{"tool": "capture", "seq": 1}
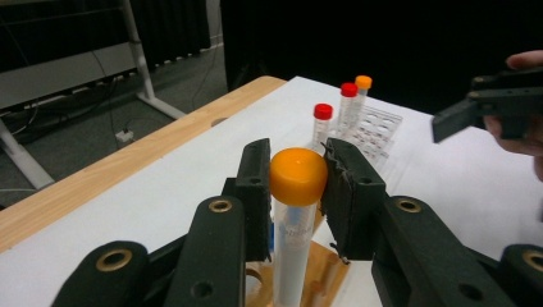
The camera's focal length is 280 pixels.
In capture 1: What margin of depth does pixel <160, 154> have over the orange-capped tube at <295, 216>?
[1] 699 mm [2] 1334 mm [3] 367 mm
3
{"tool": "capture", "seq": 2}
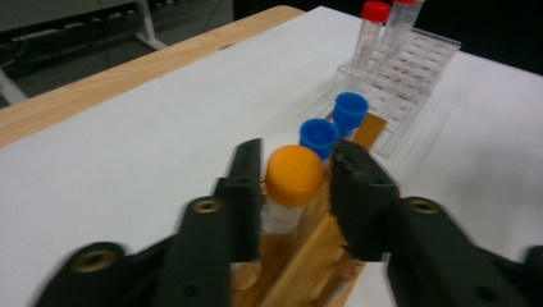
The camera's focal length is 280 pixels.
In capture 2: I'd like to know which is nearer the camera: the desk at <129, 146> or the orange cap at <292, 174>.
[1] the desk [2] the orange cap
2
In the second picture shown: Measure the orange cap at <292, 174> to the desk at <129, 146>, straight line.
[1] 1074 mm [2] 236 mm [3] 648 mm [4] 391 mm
2
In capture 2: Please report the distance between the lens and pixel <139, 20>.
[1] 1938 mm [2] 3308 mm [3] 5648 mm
1
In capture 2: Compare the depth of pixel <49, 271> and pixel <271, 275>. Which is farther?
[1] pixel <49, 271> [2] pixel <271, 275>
1
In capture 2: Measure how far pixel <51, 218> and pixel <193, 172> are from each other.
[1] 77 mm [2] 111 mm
2
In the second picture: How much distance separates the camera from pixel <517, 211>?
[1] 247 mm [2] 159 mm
1
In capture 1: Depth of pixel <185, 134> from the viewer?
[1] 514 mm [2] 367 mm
1
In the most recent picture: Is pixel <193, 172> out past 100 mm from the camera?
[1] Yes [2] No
1
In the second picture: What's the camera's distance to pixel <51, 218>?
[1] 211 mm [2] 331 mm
1
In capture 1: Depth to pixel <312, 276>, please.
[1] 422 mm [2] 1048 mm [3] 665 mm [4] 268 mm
4
